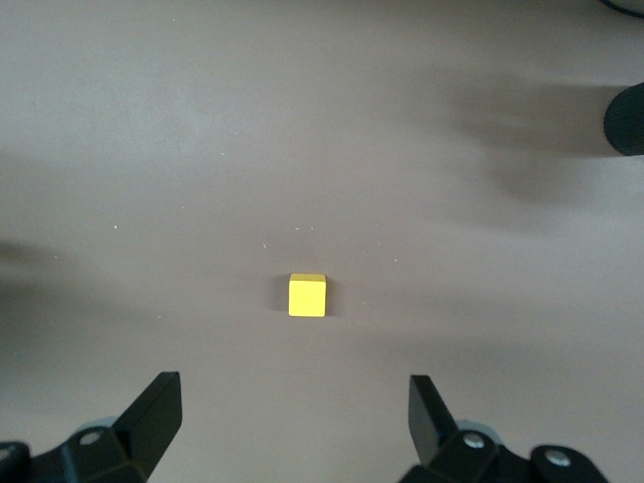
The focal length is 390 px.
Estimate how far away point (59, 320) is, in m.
0.588
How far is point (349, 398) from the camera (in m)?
0.604
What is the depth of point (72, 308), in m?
0.586
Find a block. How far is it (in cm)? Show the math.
Position in the image: (306, 296)
Edge pixels: (288, 295), (326, 295)
Apparent size = 326 - 288 = 38 px
Actual size ≈ 5.2 cm
Distance from the camera = focal length · actual size / apparent size = 390 · 5.2 / 38 = 53.4 cm
